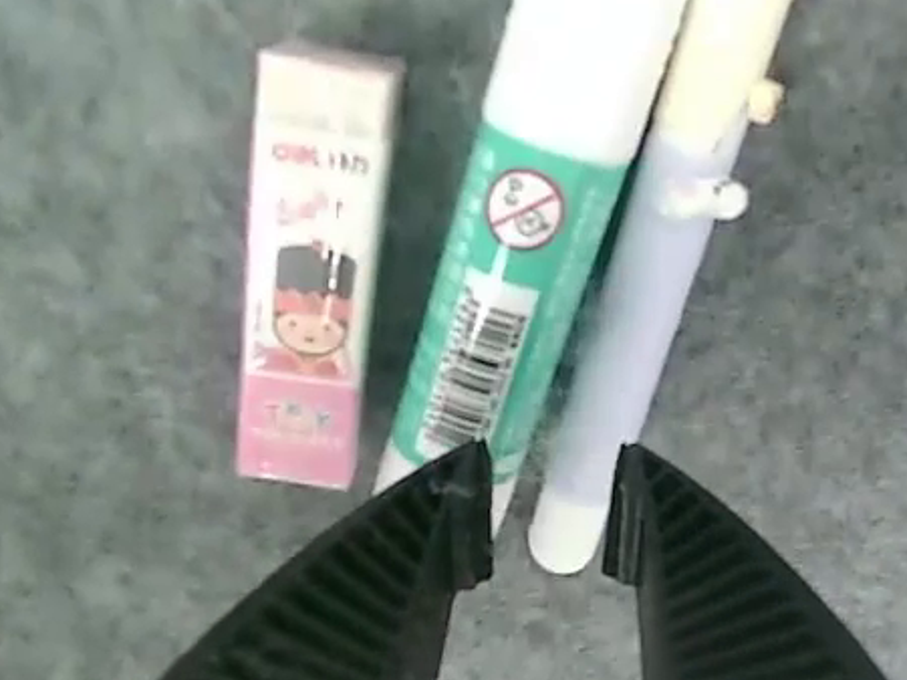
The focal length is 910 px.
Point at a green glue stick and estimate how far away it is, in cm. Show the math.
Pixel: (535, 210)
Edges: (454, 211), (594, 256)
Apparent size = sqrt((594 - 454)^2 + (256 - 211)^2) = 147 px
Physical size: about 2.0 cm
Distance from the camera = focal length * physical size / apparent size = 910 * 2.0 / 147 = 12.4 cm
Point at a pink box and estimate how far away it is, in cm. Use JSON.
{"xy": [315, 261], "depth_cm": 12.0}
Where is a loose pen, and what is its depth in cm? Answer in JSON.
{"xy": [684, 190], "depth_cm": 12.3}
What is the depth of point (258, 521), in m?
0.15
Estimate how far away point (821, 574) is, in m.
0.16
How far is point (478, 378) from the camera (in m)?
0.13
